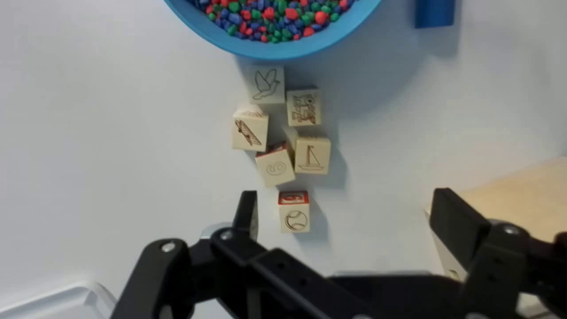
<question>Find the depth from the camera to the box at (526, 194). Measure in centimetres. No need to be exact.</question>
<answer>32 cm</answer>
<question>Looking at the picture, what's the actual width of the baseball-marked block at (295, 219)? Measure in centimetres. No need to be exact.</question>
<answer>3 cm</answer>
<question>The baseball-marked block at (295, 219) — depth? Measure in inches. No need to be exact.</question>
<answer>12 in</answer>
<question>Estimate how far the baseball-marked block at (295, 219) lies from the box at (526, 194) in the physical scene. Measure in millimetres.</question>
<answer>230 mm</answer>
